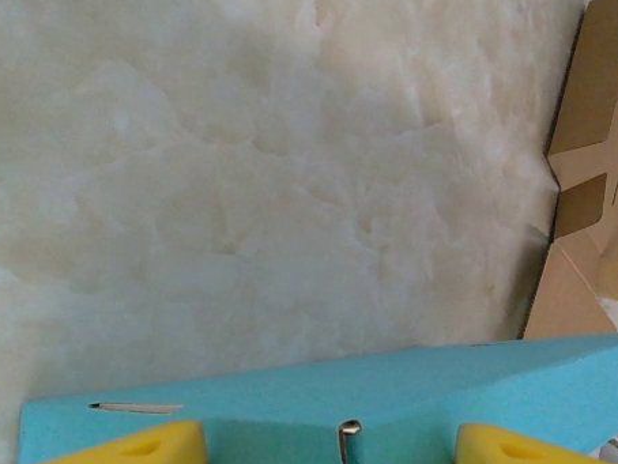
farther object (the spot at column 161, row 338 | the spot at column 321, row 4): spot at column 321, row 4
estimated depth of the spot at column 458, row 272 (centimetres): 34
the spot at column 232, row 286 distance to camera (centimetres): 21
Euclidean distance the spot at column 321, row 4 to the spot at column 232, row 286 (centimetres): 13
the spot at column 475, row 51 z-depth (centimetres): 34
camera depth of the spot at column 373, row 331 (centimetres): 28
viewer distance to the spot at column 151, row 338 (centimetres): 19
